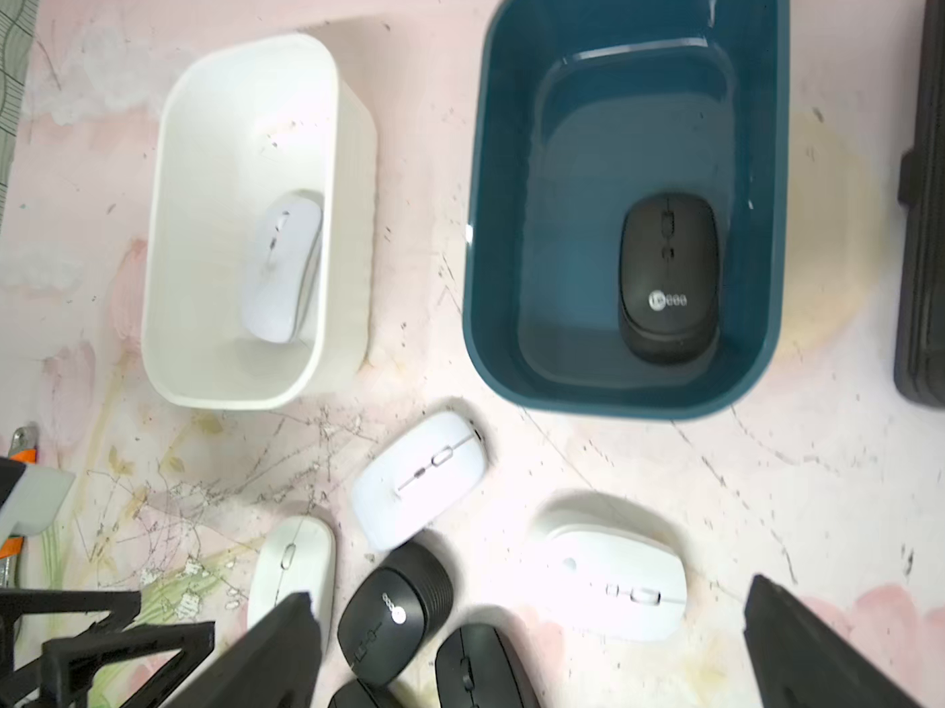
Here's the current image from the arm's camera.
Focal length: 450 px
Which direction, right or left from the camera's perspective, does the slim white mouse @ x=281, y=256 travel if someone pushes it directly away from the black mouse @ x=671, y=232? Format: JSON
Answer: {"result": "left"}
In a mirror-image copy of this picture, where would the slim white mouse @ x=281, y=256 be relative to the black mouse @ x=671, y=232: left or right? Format: JSON
Answer: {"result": "right"}
